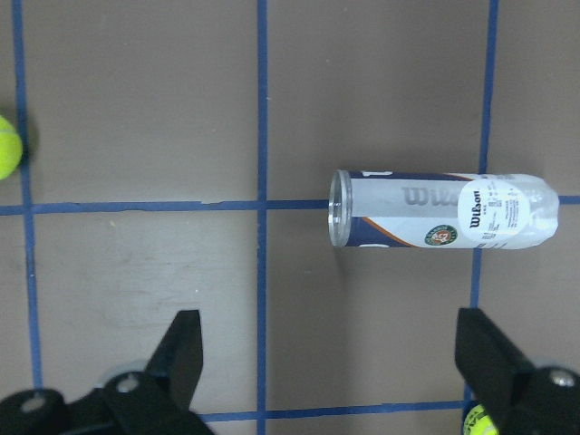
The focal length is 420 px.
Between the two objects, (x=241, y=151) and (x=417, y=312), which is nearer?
(x=241, y=151)

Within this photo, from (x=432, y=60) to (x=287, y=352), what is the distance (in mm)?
352

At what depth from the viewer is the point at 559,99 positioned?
1.509ft

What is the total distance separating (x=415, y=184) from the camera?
0.39 metres

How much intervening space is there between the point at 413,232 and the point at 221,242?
0.648 feet

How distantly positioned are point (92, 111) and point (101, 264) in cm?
15.6

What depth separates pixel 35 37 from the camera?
41.3cm

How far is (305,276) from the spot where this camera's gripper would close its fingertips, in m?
0.30

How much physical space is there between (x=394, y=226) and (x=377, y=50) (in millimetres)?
188

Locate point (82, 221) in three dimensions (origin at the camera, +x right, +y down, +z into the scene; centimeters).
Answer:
(-22.3, 0.6, 43.8)

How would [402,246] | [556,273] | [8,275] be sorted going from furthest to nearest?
[556,273] → [8,275] → [402,246]

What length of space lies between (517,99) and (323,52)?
0.22m

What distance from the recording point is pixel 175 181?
440 mm

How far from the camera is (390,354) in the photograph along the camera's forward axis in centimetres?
48.0

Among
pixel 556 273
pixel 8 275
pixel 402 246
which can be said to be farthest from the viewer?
pixel 556 273

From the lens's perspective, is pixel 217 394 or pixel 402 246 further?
pixel 217 394

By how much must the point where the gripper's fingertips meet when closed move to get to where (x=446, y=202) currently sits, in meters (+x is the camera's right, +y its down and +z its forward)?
(0.125, -0.051, 0.231)

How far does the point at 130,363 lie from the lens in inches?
17.85

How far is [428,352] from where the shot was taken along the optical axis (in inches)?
19.04

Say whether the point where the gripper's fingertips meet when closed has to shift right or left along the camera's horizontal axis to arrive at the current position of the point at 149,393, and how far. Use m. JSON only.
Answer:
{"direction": "left", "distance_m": 0.045}

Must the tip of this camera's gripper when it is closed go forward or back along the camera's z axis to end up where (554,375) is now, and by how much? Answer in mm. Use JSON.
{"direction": "back", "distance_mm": 61}

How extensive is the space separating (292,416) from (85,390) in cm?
22.8

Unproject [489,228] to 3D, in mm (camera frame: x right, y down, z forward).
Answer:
(180, 12, 396)

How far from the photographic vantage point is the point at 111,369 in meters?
0.46

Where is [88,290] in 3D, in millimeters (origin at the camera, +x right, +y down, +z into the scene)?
(-220, 79, 446)

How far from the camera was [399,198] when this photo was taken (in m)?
0.39
